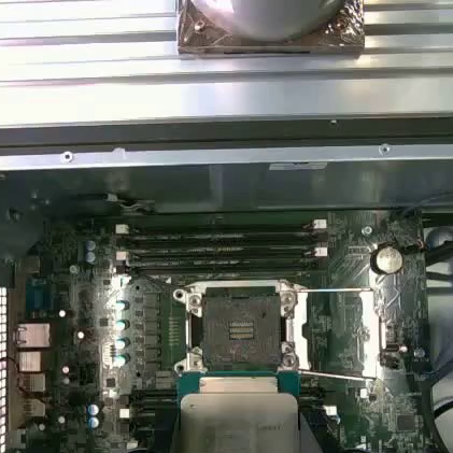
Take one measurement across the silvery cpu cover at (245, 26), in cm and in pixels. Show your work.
True size ~ 15.5 cm
Opposite edges: (179, 26), (363, 26)
Size in pixels = 363 - 179 = 184 px
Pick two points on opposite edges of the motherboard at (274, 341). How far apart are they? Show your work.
True size ~ 30.0 cm
Opposite edges: (18, 341), (426, 341)
Size in pixels = 426 - 18 = 408 px
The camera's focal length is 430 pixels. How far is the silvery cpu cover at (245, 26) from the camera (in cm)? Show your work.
Depth = focal length * true size / size in pixels = 430 * 15.5 / 184 = 36.2 cm
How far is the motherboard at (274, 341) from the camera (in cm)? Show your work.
Depth = focal length * true size / size in pixels = 430 * 30.0 / 408 = 31.6 cm
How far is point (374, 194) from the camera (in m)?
0.29
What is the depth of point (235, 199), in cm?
30.0
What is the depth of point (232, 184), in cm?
26.2
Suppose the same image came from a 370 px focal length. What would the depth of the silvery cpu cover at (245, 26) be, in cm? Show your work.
Depth = focal length * true size / size in pixels = 370 * 15.5 / 184 = 31.2 cm
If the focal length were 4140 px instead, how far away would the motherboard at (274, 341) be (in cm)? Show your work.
Depth = focal length * true size / size in pixels = 4140 * 30.0 / 408 = 304.4 cm
